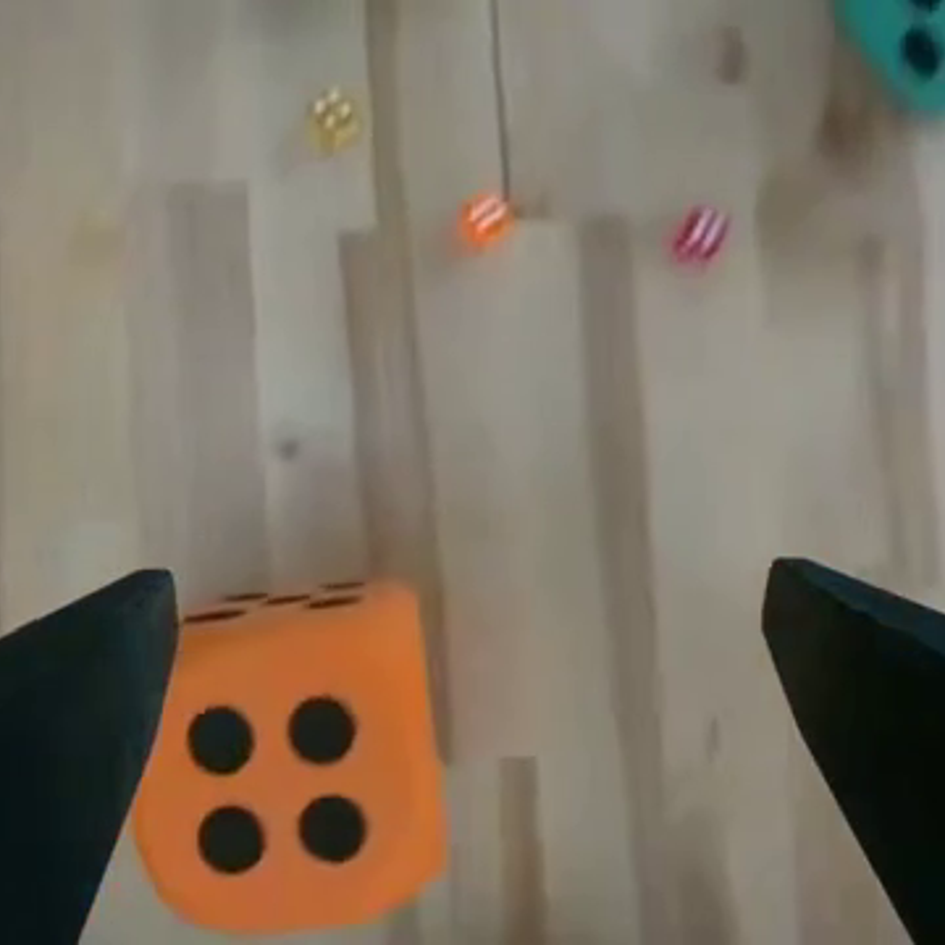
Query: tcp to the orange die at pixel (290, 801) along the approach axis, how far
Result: 73mm.
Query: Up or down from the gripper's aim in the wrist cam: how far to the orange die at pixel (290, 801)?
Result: 96mm down.
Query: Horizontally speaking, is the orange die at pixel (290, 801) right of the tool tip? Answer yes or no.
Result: No.
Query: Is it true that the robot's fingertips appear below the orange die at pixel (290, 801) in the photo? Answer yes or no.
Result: No.
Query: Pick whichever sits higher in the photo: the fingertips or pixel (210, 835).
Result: The fingertips.
